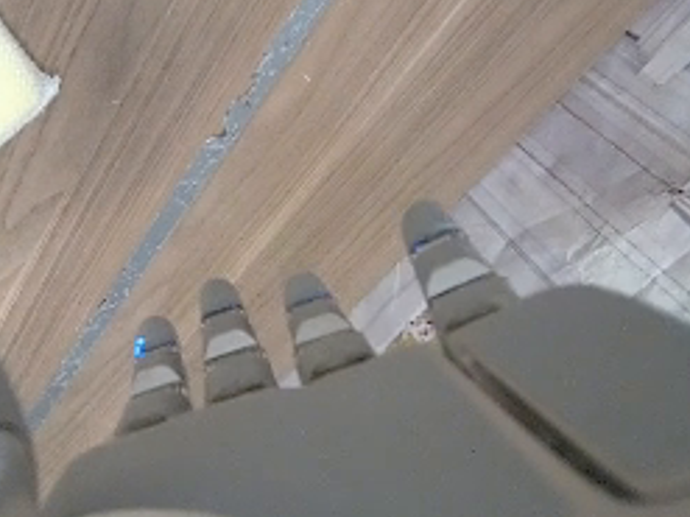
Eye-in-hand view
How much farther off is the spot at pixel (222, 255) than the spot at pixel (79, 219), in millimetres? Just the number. 105
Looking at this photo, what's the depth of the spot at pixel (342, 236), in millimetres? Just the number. 517
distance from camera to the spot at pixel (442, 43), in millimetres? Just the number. 423
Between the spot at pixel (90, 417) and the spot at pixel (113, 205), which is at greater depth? spot at pixel (90, 417)
